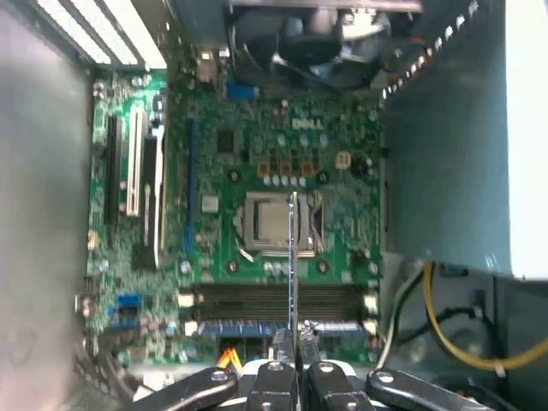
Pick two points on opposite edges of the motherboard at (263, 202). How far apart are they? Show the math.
Actual span: about 24.3 cm
Edge pixels: (90, 194), (380, 208)
Span in pixels = sqrt((380 - 90)^2 + (208 - 194)^2) = 290 px
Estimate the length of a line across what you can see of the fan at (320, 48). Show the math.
Actual span: about 9.0 cm
Edge pixels: (230, 46), (381, 50)
Span in pixels = sqrt((381 - 230)^2 + (50 - 46)^2) = 151 px
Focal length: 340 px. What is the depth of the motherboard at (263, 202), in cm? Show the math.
Distance = focal length * actual span / span in pixels = 340 * 24.3 / 290 = 28.5 cm
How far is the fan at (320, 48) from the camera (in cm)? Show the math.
Distance = focal length * actual span / span in pixels = 340 * 9.0 / 151 = 20.3 cm
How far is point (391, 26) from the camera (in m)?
0.172
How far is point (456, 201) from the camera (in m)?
0.192
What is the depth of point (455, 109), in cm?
19.4
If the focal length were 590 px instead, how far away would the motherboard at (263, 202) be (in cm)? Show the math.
Distance = focal length * actual span / span in pixels = 590 * 24.3 / 290 = 49.4 cm
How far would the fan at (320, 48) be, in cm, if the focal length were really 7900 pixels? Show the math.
Distance = focal length * actual span / span in pixels = 7900 * 9.0 / 151 = 470.9 cm
